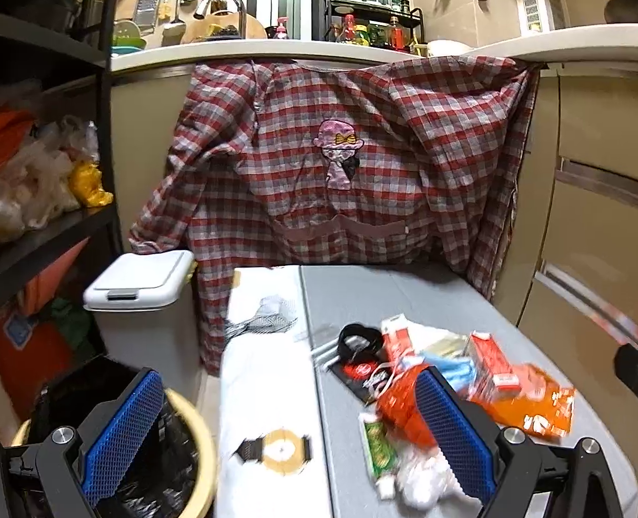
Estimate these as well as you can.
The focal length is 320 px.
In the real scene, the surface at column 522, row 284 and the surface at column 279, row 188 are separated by 20.9 inches, point to point.
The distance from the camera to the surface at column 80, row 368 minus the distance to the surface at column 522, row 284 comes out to -9.1 inches.
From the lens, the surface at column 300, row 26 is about 43.6 inches away.
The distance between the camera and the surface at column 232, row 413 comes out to 12.5 inches.
